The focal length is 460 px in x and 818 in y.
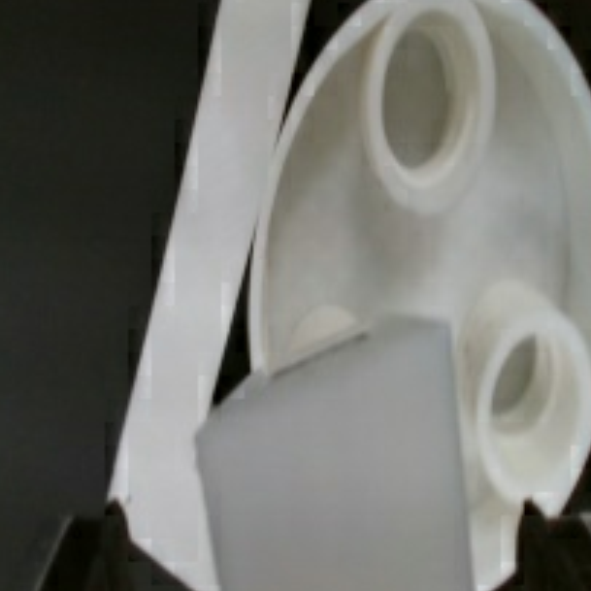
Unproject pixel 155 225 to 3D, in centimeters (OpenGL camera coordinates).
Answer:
(-4.6, 1.3, -15.2)

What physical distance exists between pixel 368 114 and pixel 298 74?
0.026 metres

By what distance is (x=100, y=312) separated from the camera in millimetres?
156

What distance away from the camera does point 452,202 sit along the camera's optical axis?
0.424 feet

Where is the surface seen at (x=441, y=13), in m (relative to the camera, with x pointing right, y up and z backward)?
(0.038, 0.042, -0.122)

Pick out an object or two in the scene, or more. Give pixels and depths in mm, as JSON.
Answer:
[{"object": "leg", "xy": [359, 476], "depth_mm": 64}, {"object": "seat", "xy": [330, 199], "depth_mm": 144}]

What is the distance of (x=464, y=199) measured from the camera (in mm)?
143

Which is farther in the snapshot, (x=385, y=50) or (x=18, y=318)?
(x=18, y=318)

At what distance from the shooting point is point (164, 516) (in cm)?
13.6

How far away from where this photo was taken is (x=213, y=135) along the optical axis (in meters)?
0.122

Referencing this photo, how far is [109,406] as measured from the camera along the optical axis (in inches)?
6.33

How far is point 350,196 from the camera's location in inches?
5.67

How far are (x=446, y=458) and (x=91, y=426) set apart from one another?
0.136 m

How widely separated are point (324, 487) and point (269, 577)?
0.036 ft

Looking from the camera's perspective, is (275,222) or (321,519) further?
(275,222)

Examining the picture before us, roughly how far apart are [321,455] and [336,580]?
0.011 meters

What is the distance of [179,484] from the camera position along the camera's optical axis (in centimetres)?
13.5
